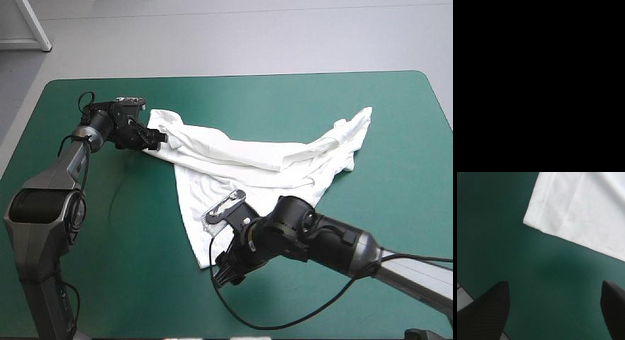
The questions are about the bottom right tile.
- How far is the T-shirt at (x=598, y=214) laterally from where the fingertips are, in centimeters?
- 5.9 cm right.
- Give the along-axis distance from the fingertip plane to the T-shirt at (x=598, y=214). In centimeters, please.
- Approximately 12.7 cm.
